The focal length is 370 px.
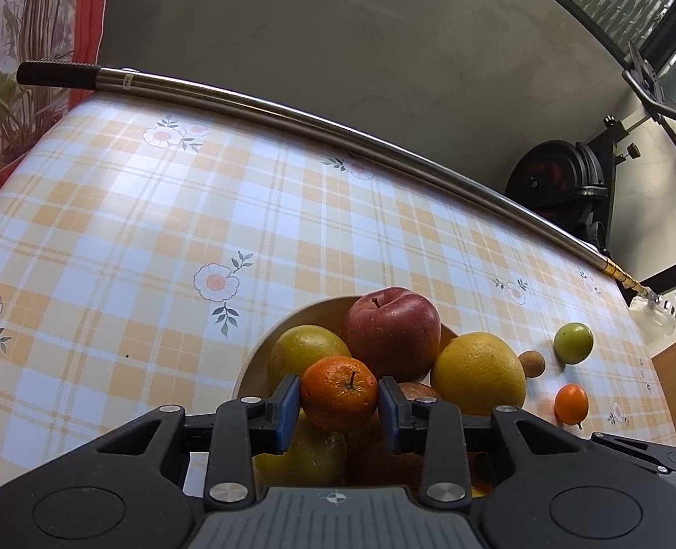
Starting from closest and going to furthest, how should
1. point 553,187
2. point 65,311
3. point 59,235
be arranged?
1. point 65,311
2. point 59,235
3. point 553,187

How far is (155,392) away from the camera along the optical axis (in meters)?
0.180

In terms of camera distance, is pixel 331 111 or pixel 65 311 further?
pixel 331 111

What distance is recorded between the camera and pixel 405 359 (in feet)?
0.644

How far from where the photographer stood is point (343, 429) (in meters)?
0.130

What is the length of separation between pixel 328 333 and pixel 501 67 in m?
1.457

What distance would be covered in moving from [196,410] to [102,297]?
9.4cm

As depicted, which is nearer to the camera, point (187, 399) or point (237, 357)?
point (187, 399)

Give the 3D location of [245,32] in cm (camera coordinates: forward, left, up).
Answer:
(109.4, 32.8, 87.8)

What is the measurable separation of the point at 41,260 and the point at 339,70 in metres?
1.309

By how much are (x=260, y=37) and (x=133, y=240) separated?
122.5 centimetres

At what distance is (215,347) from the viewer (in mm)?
214

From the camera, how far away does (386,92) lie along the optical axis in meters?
1.311

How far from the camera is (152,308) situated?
21.0cm

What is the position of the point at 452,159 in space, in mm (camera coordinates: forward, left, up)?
(1533, -504, 514)

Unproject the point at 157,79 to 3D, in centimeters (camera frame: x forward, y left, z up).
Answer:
(33.7, 20.0, 22.2)

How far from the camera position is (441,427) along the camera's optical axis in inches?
3.31

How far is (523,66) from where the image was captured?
1.169 meters

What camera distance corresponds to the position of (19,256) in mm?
182

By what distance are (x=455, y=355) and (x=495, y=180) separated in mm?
1639

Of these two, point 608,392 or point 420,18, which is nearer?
point 608,392

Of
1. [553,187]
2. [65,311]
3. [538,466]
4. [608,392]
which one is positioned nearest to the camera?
[538,466]

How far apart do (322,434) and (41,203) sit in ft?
0.862
